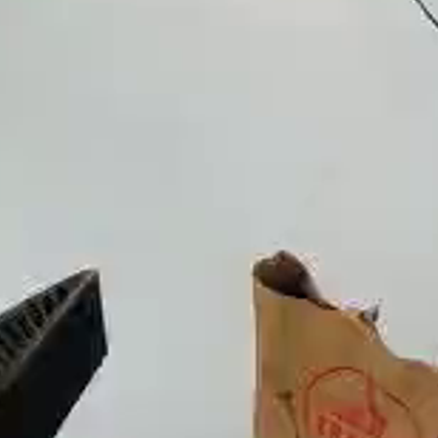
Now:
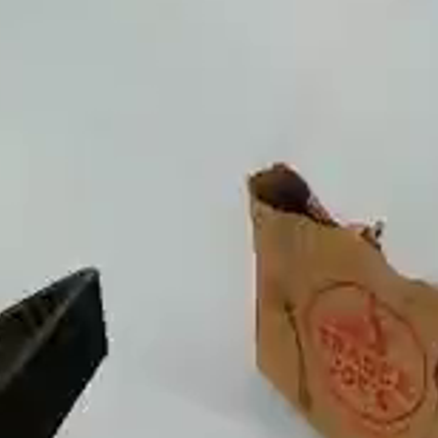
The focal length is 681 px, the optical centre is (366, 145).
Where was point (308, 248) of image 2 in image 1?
[307, 333]
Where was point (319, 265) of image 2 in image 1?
[317, 351]
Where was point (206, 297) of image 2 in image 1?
[205, 393]
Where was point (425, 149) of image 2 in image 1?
[419, 249]
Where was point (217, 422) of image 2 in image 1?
out of view
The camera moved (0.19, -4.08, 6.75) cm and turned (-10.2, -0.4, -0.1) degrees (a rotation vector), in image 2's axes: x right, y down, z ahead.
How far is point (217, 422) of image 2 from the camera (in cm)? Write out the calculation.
Match in image 1: out of view, so can't triangulate
Depth by eye ~ 94.5 cm
